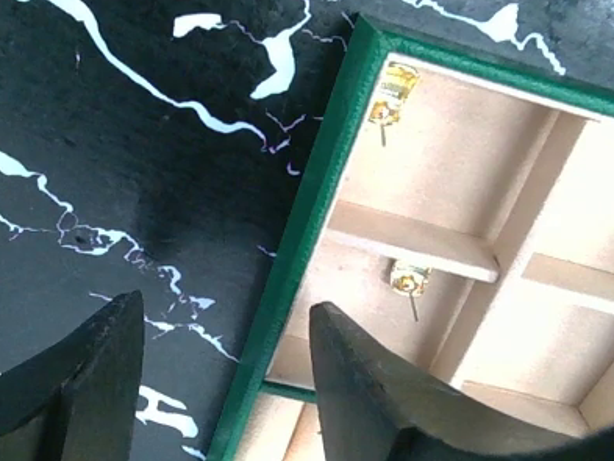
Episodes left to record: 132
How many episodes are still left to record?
132 episodes
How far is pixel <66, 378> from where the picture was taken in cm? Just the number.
8.7
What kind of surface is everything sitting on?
black marble-look surface with white veins
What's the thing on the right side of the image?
a box divided into compartments
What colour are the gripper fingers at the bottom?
black
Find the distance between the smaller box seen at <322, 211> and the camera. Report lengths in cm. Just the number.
13.1
